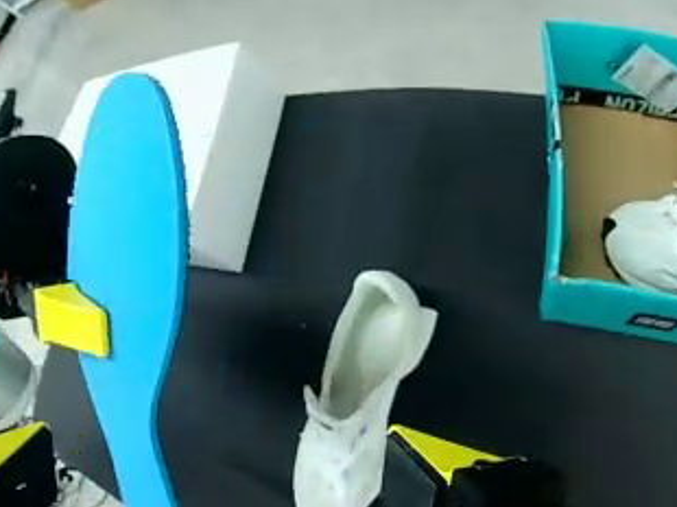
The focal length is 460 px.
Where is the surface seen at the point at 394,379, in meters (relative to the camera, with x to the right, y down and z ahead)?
(0.058, 0.121, 0.443)

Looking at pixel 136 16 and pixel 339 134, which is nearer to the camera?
pixel 339 134

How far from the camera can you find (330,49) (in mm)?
1796

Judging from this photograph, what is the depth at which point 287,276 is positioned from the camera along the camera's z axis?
62.5cm

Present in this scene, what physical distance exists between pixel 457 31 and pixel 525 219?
1.354 metres

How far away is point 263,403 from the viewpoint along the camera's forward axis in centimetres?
57.3

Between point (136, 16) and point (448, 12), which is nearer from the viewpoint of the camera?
point (448, 12)

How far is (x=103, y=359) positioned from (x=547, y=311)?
0.435 metres

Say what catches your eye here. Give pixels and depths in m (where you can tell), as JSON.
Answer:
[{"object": "insole", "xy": [132, 322], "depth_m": 0.160}, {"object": "shoe", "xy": [359, 390]}]

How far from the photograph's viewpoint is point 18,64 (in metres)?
3.204

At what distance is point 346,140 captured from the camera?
660mm

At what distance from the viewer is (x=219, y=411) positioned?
23.23 inches

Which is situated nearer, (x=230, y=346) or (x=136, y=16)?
(x=230, y=346)

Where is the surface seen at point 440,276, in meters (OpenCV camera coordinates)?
(0.124, 0.026, 0.551)

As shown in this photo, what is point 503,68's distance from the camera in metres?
1.484

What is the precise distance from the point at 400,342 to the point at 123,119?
14.54 inches

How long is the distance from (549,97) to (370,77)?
133.9 cm

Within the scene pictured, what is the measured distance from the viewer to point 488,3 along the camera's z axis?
1.587 metres
